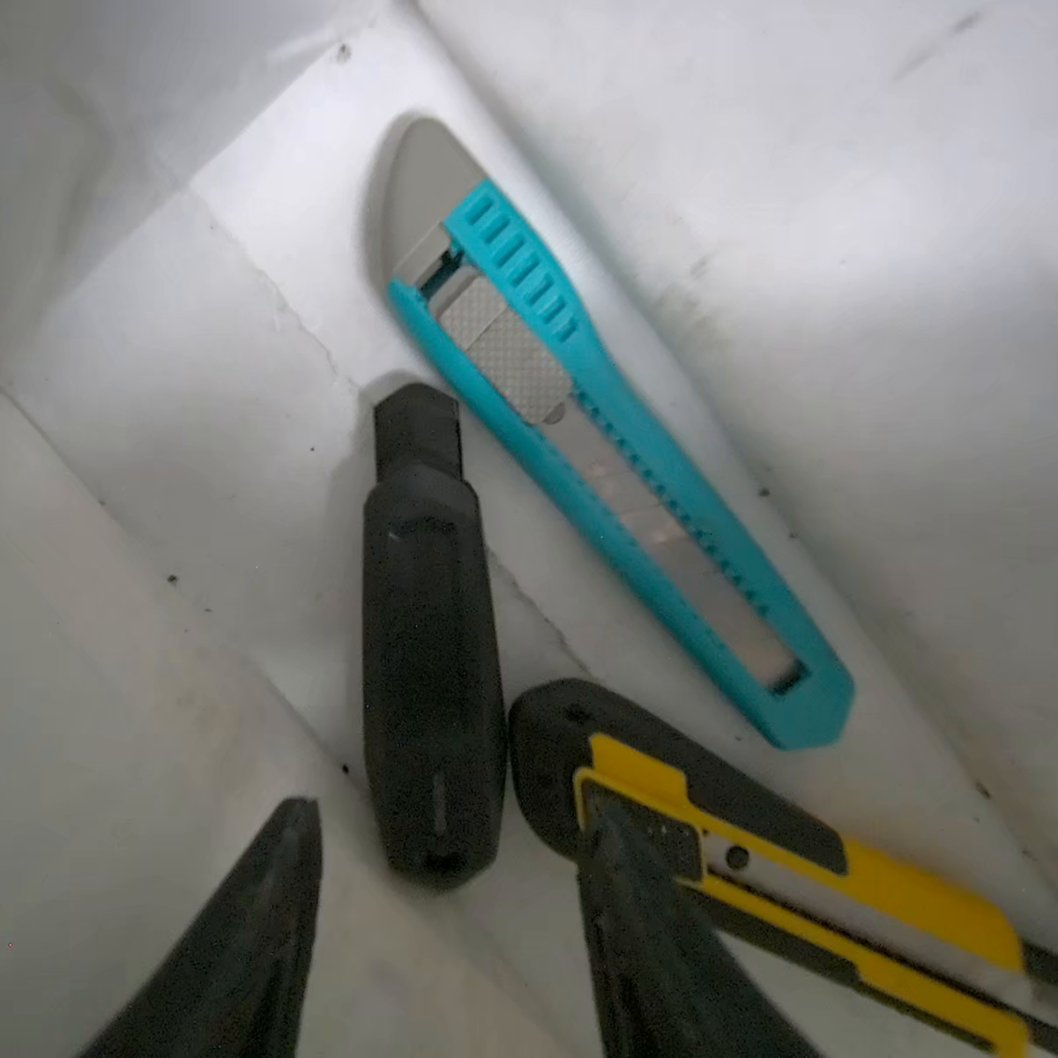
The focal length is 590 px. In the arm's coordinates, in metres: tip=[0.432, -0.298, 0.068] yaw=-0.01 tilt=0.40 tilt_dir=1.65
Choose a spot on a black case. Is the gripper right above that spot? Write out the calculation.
Black case: pixel (432, 655)
Going straight down, the gripper lands at: (459, 751)
Gap right in the picture: about -0.005 m
Gap up in the picture: about 0.019 m
Picture right, in the arm's axes = (cos(yaw), sin(yaw)) = (cos(-0.01), sin(-0.01)) = (1.000, -0.010)
Picture up, in the arm's axes = (-sin(yaw), cos(yaw)) = (0.010, 1.000)
Move = gap right * picture right + gap up * picture up = -0.005 * (1.000, -0.010) + 0.019 * (0.010, 1.000) = (-0.005, 0.019) m
Goal = tip + move = (0.432, -0.298) + (-0.005, 0.019) = (0.427, -0.279) m
Length of the move = sqrt((-0.005)^2 + 0.019^2) = 0.01965 m
Lined up (within 0.02 m)? 0.01965 < 0.02, so yes
